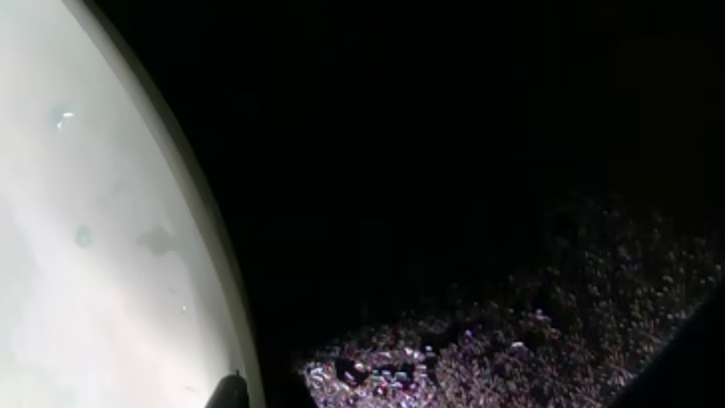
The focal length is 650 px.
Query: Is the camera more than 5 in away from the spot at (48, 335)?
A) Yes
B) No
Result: B)
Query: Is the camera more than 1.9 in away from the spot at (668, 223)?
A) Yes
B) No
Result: A)
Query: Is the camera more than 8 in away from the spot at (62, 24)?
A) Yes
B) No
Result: B)
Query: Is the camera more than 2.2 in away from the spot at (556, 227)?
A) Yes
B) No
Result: A)
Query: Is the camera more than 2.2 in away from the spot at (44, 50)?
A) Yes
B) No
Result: A)
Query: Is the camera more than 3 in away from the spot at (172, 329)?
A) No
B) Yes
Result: B)
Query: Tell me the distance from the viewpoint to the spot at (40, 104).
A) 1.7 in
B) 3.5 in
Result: B)
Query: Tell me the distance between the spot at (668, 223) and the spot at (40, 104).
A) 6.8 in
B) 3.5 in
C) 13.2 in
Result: B)
